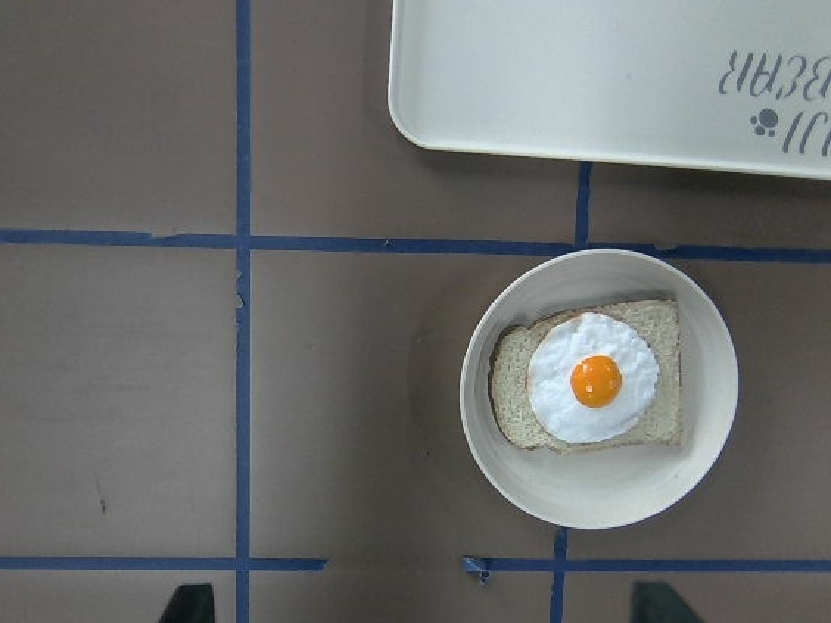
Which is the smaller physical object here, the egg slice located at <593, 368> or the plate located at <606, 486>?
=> the egg slice
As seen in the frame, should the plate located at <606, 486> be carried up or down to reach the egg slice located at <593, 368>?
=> up
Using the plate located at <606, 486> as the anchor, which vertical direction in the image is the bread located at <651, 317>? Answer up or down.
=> up
